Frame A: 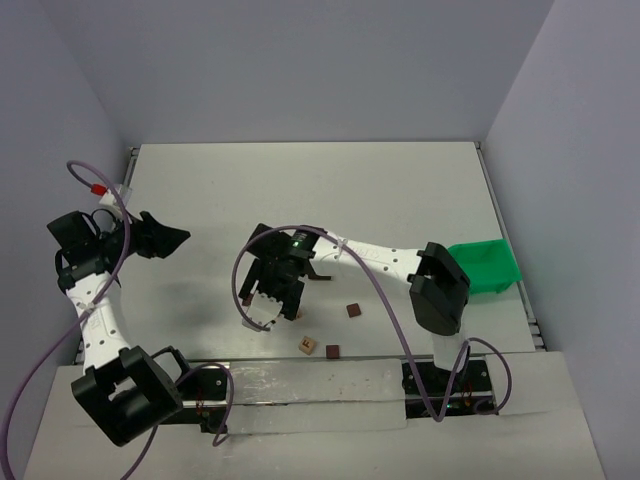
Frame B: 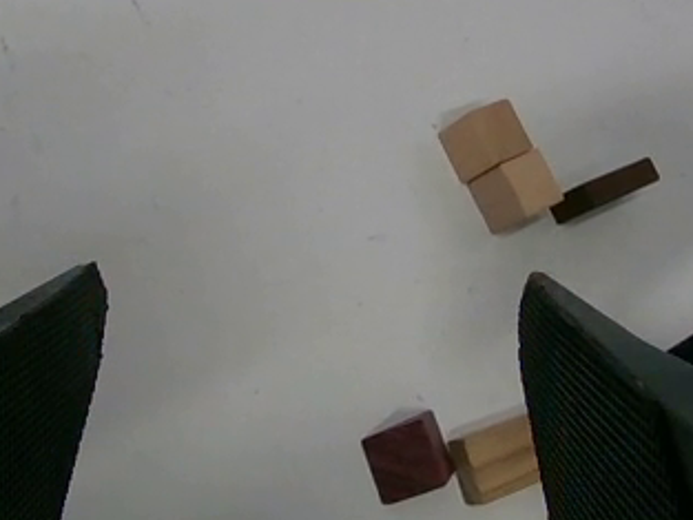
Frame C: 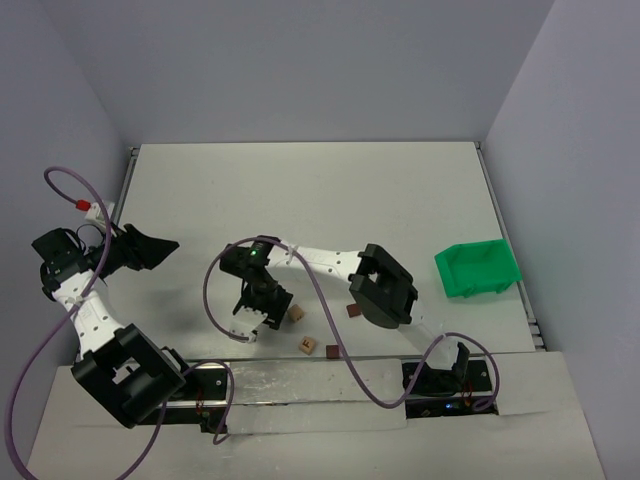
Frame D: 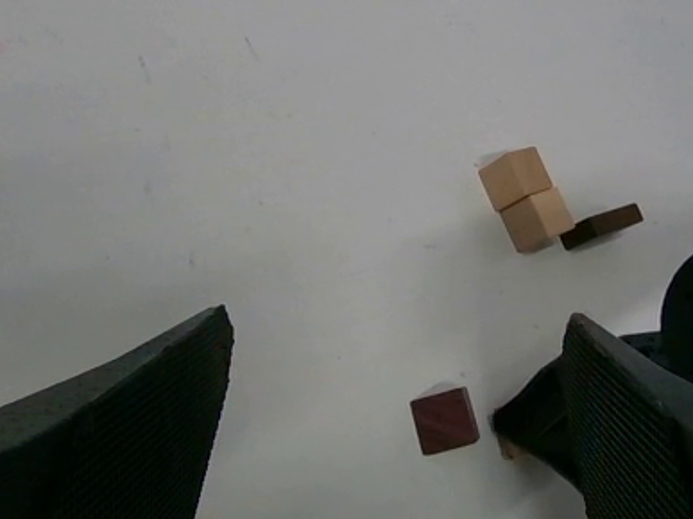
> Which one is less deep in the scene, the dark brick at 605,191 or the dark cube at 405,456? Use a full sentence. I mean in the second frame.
Of the dark cube at 405,456 and the dark brick at 605,191, the one nearer the lens is the dark cube.
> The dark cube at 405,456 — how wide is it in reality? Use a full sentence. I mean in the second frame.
To grasp the dark cube at 405,456, the gripper must open about 34 millimeters.
